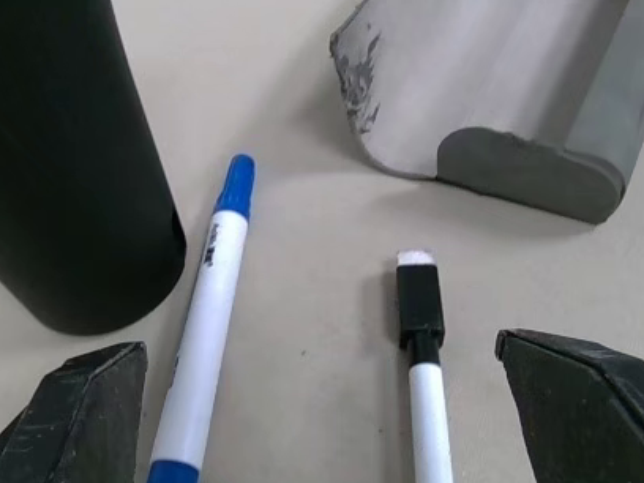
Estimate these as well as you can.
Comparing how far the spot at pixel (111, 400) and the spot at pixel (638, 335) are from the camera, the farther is the spot at pixel (638, 335).
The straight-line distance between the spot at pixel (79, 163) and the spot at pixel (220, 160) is four inches.
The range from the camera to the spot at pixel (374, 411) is six inches.
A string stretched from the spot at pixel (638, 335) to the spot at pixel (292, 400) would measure four inches.
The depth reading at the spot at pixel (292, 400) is seven inches.
